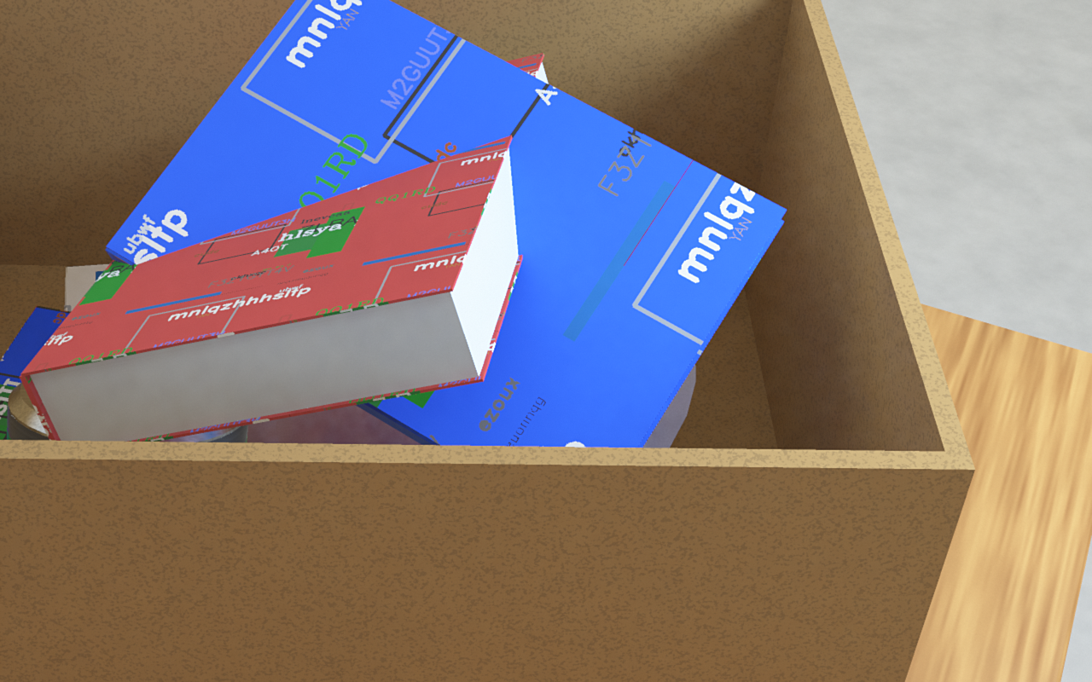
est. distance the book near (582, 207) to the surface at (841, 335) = 4.4 in
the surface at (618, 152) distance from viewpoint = 23.9 in
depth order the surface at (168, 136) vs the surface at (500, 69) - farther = the surface at (168, 136)
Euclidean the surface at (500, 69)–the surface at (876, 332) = 6.7 in
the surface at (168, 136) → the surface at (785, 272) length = 11.2 in
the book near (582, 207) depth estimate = 23.6 in
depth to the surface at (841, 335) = 24.7 in
